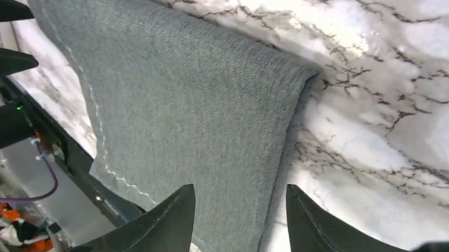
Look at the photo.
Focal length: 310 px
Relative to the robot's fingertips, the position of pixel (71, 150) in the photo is higher.
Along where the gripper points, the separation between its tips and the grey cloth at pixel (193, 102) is 3.9 inches.
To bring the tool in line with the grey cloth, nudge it left.
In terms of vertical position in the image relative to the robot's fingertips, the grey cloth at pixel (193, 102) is further up.
